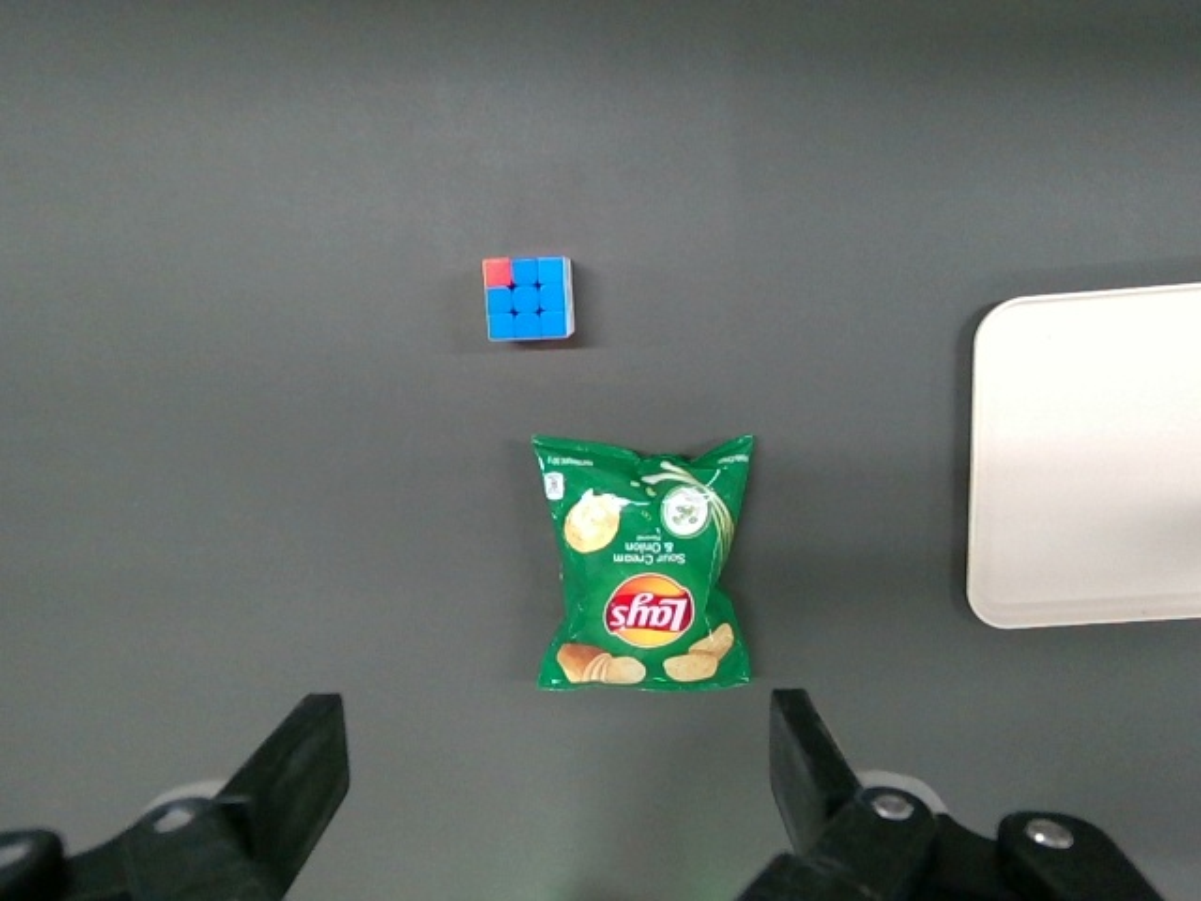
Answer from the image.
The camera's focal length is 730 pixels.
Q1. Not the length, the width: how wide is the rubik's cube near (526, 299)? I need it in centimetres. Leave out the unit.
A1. 5.9

